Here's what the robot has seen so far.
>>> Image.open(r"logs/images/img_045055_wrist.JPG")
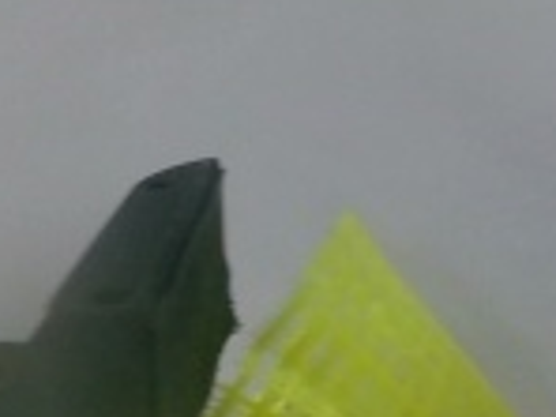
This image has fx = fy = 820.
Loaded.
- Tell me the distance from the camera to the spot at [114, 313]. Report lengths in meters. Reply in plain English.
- 0.066 m.
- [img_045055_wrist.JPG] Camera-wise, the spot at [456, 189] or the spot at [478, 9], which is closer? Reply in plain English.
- The closer one is the spot at [456, 189].
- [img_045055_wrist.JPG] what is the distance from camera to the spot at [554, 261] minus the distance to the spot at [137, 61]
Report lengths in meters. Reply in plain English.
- Around -0.042 m, I think.
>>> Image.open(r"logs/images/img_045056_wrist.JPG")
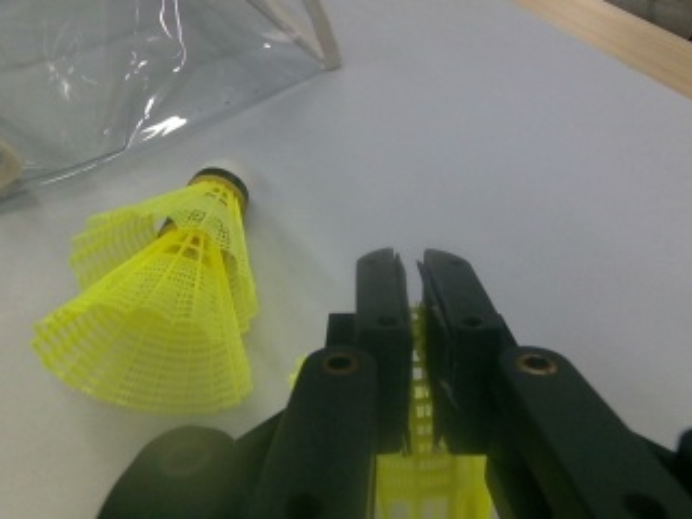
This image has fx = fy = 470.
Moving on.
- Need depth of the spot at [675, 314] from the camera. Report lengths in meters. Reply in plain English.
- The spot at [675, 314] sits about 0.190 m away.
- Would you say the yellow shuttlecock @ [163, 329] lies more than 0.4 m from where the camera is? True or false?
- false
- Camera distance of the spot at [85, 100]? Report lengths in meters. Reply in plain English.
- It's about 0.272 m away.
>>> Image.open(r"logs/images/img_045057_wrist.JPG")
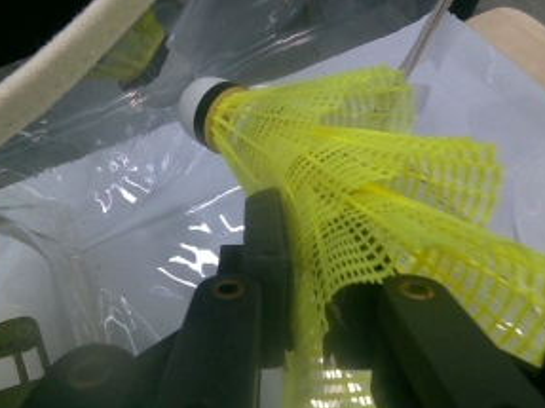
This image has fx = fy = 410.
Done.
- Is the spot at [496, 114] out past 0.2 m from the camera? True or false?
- true
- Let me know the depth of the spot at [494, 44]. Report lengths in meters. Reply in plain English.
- It's roughly 0.405 m from the lens.
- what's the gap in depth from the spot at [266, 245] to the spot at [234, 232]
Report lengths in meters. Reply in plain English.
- Roughly 0.191 m.
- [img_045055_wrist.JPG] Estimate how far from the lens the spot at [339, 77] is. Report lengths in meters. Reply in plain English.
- The camera is 0.190 m from the spot at [339, 77].
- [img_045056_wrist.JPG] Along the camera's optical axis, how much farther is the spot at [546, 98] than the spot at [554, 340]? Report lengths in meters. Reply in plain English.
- 0.086 m more distance.
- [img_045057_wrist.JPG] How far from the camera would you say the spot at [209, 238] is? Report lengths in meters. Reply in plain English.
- It's 0.267 m away.
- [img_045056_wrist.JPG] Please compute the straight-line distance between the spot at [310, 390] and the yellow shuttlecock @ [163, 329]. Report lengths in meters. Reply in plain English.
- Straight line: 0.133 m.
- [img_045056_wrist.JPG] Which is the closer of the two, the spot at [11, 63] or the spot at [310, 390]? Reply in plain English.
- That's the spot at [310, 390].
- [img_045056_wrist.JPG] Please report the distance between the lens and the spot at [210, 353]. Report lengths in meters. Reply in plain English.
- The camera is 0.177 m from the spot at [210, 353].
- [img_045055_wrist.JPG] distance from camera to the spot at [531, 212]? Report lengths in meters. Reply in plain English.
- 0.163 m.
